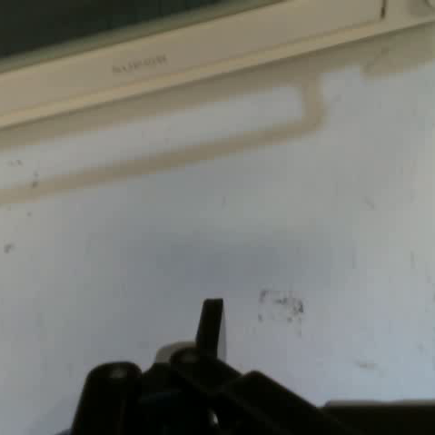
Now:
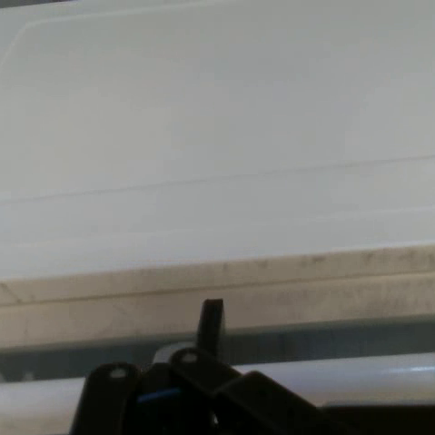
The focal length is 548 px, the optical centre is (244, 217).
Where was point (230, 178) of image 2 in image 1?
out of view
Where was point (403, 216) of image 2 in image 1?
out of view
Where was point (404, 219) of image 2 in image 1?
out of view
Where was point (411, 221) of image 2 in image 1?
out of view
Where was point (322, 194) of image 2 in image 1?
out of view
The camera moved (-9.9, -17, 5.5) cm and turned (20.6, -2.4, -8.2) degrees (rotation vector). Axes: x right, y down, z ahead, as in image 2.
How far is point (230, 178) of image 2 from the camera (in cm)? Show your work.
Same point in image 1: out of view, so can't triangulate
Depth by eye: about 28.5 cm
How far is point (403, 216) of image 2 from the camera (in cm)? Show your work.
Same point in image 1: out of view, so can't triangulate
Depth by eye: about 25.1 cm
